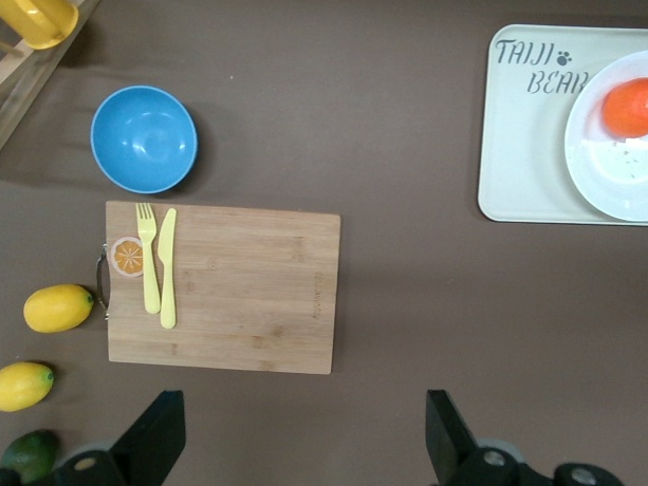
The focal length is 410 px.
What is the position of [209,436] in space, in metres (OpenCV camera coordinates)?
(-0.177, 0.301, 0.634)

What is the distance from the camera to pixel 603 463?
629 mm

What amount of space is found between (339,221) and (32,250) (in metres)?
0.451

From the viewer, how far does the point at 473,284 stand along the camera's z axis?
1.964 feet

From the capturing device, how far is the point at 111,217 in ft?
1.904

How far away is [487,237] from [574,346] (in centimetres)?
21.7

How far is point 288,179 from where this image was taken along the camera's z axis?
58.4 centimetres

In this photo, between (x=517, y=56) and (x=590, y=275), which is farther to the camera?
(x=590, y=275)

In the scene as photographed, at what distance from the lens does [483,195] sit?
1.903 feet

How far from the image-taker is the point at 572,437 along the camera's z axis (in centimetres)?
62.5

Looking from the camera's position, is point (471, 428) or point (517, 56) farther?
point (471, 428)

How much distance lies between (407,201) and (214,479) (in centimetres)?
52.5

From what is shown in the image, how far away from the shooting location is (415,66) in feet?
1.844

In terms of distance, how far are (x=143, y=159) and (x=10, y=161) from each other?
0.197 metres

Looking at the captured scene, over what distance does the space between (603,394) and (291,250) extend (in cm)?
52.6

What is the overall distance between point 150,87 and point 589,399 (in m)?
0.772

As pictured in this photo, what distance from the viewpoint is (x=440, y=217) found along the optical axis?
58.7cm

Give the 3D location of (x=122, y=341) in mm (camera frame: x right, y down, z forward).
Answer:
(-297, 145, 604)

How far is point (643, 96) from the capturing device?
0.514 metres

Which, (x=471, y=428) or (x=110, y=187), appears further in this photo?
(x=471, y=428)

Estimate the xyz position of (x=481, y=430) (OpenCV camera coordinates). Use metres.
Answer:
(0.245, 0.291, 0.626)
